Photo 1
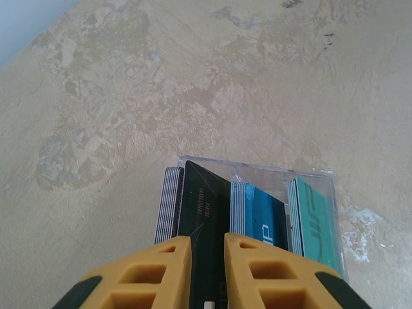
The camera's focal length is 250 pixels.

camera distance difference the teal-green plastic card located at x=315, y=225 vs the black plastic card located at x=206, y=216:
2 cm.
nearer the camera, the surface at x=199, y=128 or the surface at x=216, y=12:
The surface at x=199, y=128.
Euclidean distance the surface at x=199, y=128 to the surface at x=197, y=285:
15 cm.
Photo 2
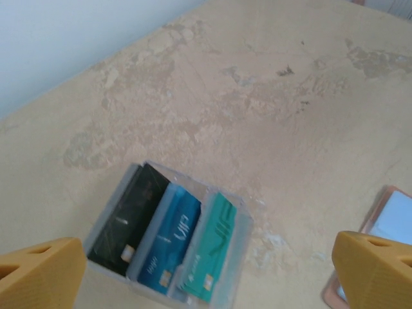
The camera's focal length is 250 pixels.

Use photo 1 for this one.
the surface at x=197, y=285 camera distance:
12 cm.
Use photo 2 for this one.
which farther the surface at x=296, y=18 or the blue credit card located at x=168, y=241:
The surface at x=296, y=18.
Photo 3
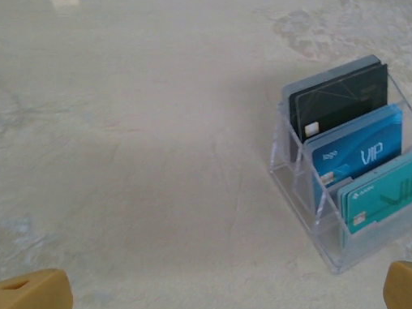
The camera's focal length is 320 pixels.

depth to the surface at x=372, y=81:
23 cm.
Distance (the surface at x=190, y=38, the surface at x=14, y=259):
25 cm.
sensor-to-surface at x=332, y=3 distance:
38 cm.
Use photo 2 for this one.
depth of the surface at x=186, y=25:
51 cm.
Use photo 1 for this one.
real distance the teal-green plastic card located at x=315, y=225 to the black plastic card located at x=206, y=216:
8 cm.
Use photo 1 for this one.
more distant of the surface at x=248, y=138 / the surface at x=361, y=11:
The surface at x=361, y=11.
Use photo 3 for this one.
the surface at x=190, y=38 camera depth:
33 cm.
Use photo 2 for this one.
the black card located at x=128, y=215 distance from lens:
21 cm.
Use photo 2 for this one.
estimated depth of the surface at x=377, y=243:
8 cm.
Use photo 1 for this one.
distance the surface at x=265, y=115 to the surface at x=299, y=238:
13 cm.
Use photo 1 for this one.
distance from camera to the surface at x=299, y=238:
15 cm.
